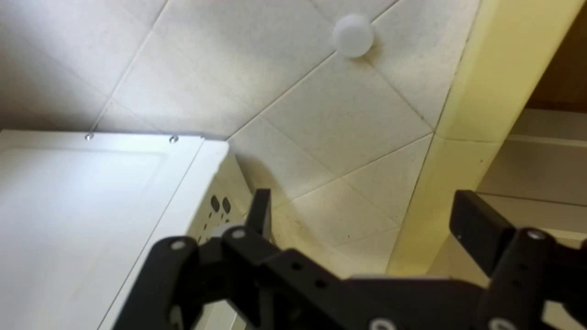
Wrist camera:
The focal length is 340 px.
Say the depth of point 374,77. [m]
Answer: 0.253 m
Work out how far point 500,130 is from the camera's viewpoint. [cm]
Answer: 26.0 cm
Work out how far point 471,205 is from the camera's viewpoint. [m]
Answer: 0.142 m
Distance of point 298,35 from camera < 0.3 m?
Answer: yes
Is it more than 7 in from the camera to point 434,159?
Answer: yes
